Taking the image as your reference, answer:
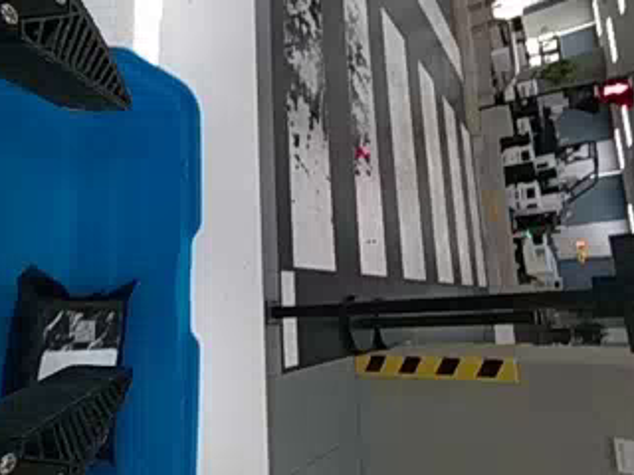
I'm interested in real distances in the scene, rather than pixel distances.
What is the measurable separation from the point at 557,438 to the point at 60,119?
2174mm

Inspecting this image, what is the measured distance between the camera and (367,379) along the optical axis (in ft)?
7.665

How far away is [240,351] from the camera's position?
0.469 m

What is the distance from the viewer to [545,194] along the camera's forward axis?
23.756 feet

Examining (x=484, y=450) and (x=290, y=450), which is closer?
(x=290, y=450)

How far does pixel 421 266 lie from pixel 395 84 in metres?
1.561

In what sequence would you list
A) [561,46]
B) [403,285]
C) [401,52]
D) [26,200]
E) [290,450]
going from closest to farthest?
[26,200] < [290,450] < [403,285] < [401,52] < [561,46]

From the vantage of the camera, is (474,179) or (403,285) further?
(474,179)

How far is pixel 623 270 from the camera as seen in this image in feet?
4.115

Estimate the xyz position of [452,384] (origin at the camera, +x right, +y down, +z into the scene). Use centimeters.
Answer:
(65.0, 71.3, 211.8)

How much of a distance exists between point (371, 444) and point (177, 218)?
2.258 meters

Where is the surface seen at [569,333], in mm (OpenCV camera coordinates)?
(3756, 1438, 6644)

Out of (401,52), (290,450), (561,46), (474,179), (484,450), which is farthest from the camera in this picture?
(561,46)

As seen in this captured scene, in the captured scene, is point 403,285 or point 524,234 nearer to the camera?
point 403,285

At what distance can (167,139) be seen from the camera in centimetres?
33.9

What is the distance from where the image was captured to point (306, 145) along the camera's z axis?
2.234 m

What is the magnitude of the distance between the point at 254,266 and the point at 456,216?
15.826 ft

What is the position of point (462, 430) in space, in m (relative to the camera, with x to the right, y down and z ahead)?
(0.679, 0.908, 2.059)

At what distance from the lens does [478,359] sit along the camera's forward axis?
208.2cm

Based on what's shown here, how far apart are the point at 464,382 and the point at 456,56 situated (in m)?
5.666

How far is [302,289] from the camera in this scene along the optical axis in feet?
6.628

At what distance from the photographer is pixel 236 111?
1.694 ft

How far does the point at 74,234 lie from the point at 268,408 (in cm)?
153.2
